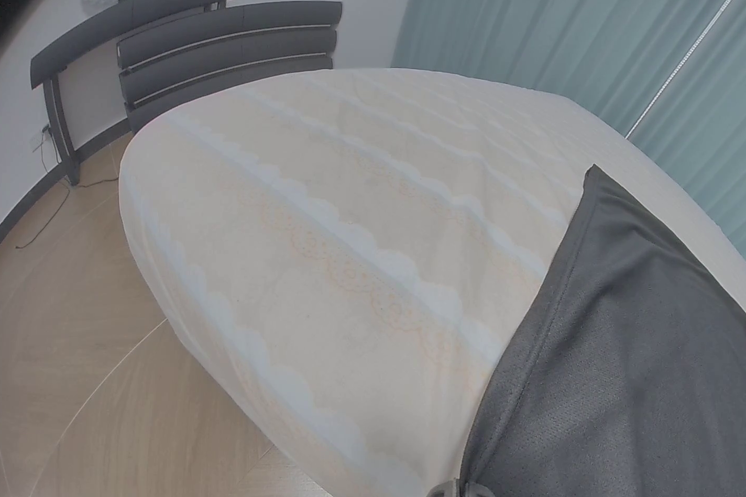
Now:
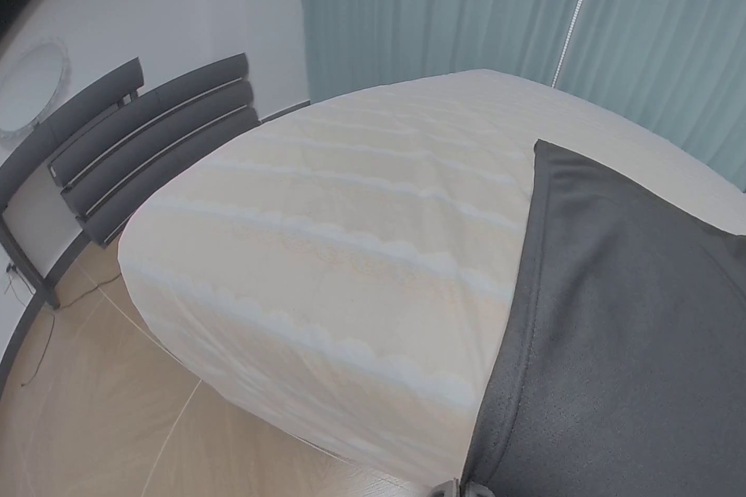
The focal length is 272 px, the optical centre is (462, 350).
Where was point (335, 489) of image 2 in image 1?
[269, 473]
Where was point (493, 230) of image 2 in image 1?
[523, 276]
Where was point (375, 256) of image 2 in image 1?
[361, 265]
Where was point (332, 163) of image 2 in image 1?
[366, 131]
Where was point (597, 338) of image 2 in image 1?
[603, 464]
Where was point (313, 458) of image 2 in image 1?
[257, 433]
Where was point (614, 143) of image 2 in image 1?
[672, 215]
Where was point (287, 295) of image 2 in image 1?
[237, 279]
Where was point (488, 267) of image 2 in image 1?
[501, 325]
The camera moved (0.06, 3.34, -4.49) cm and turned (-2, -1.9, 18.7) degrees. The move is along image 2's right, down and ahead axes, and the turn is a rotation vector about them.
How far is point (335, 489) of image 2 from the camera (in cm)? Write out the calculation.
Same point in image 1: (269, 473)
Lens distortion: too large to triangulate
Depth by eye ≈ 45.5 cm
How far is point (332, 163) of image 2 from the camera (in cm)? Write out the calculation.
Same point in image 1: (366, 131)
Lens distortion: too large to triangulate
Depth by eye ≈ 22.8 cm
